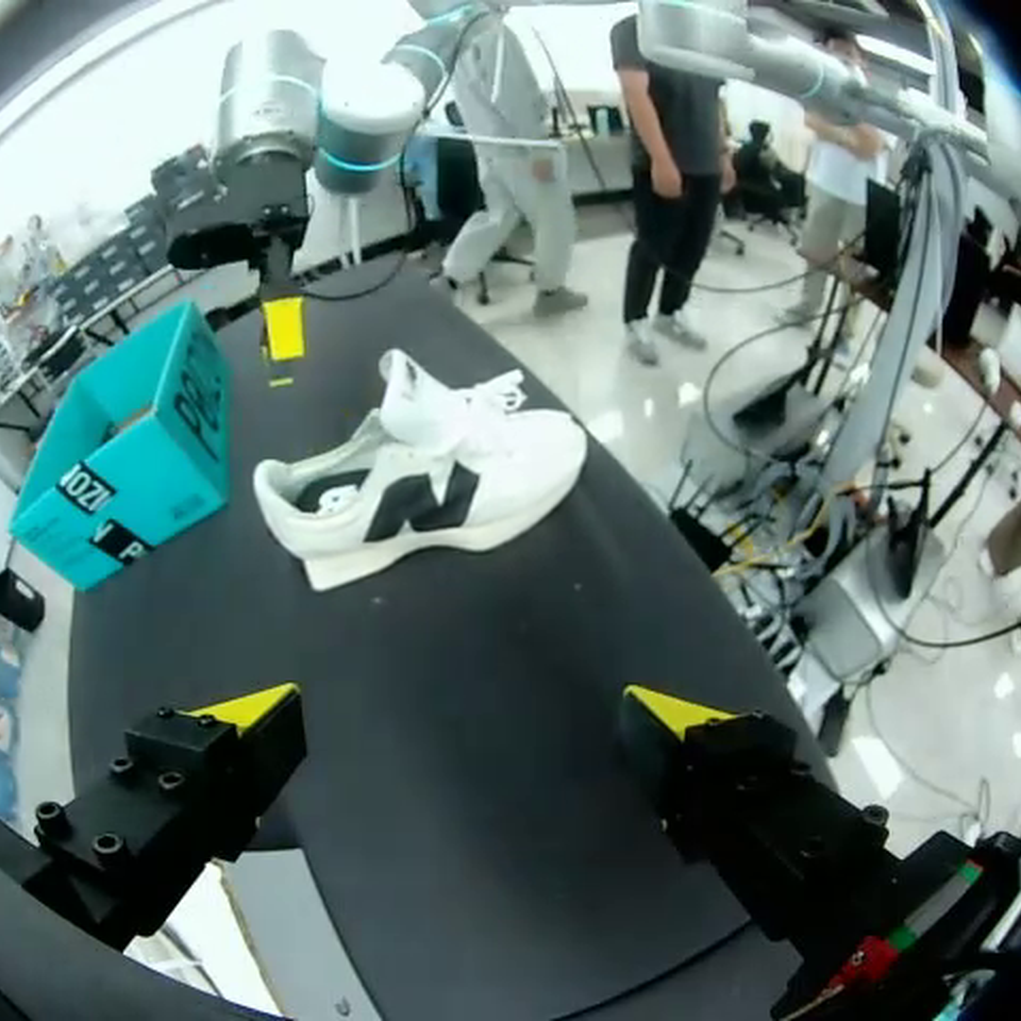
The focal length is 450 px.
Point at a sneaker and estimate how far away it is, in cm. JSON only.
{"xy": [456, 469], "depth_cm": 35.8}
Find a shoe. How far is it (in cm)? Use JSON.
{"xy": [551, 303], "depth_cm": 207.4}
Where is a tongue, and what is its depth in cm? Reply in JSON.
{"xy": [417, 413], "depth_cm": 31.6}
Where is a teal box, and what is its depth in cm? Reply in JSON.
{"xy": [130, 466], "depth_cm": 38.5}
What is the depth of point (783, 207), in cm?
237.6
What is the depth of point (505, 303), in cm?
213.5
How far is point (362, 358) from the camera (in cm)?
62.4
